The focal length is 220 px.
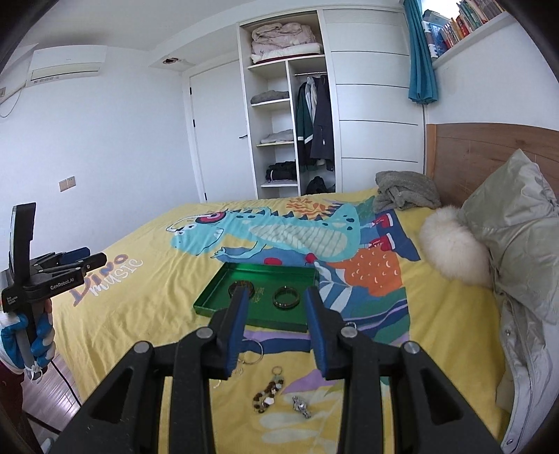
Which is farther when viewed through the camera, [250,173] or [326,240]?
[250,173]

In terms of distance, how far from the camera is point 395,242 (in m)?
0.631

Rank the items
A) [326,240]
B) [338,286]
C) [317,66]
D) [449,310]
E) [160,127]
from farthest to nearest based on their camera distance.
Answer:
1. [160,127]
2. [317,66]
3. [326,240]
4. [338,286]
5. [449,310]

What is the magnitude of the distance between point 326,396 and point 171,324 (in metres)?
0.434

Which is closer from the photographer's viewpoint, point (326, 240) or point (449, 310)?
point (449, 310)

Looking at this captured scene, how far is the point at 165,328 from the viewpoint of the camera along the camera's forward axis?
0.488m

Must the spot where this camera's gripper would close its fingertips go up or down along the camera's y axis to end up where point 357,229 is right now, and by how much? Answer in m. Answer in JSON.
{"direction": "up", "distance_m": 0.059}

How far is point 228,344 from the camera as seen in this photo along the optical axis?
0.229ft

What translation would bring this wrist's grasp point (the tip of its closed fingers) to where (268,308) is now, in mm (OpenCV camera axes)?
(-24, 155, 411)

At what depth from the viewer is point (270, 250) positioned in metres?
0.795

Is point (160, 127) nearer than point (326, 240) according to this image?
No

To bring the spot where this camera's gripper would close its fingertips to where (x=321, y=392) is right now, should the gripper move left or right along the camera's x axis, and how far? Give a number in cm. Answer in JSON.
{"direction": "right", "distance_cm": 8.2}

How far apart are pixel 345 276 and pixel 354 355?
0.571 metres

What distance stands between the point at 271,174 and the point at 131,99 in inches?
70.51

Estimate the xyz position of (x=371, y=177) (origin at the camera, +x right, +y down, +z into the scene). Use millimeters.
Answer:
(746, -454, 1530)

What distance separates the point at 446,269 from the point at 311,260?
16.45 inches

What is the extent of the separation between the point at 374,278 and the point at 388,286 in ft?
0.194

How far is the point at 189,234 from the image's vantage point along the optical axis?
3.340 feet

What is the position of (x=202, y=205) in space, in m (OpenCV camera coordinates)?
(-0.558, -0.227, 1.538)

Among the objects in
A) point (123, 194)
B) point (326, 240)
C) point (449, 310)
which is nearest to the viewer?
point (449, 310)

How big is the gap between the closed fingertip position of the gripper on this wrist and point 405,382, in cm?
9.2

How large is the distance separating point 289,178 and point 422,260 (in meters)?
1.585

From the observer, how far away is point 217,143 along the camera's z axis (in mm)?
2417

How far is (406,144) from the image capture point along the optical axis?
131.3 cm

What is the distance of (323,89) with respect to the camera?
141.7 cm

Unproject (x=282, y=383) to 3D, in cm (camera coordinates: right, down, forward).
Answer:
(1.0, 28.5, 34.1)

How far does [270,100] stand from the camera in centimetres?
156.9
